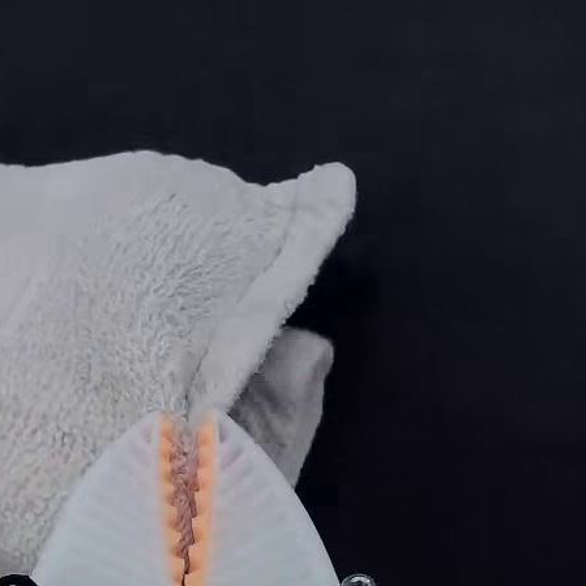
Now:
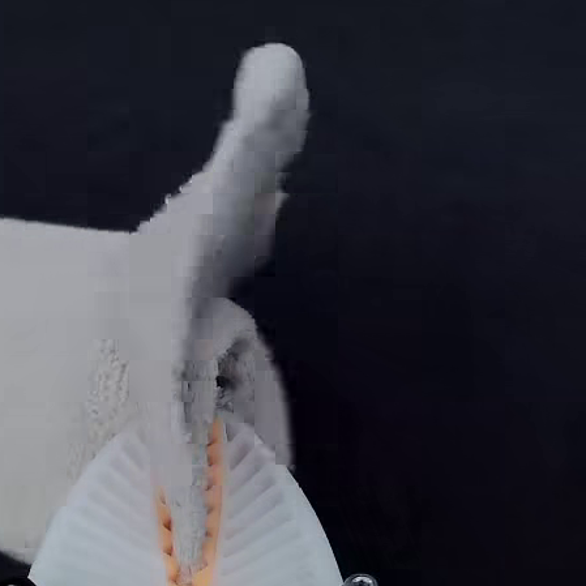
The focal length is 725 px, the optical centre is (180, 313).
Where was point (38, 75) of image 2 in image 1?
out of view
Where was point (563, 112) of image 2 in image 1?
[515, 24]
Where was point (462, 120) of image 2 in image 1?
[404, 31]
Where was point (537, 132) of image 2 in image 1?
[487, 42]
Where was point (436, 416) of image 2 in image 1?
[389, 338]
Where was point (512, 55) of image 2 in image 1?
out of view
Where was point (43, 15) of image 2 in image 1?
out of view
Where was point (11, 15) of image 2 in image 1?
out of view
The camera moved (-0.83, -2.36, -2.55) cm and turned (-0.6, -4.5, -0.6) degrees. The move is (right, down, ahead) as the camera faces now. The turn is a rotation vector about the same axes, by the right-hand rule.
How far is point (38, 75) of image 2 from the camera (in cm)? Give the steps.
Match in image 1: out of view, so can't triangulate
Estimated depth ≈ 29.2 cm
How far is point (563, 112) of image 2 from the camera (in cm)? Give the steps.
Match in image 1: (515, 24)
Lens distortion: too large to triangulate
Estimated depth ≈ 19.9 cm
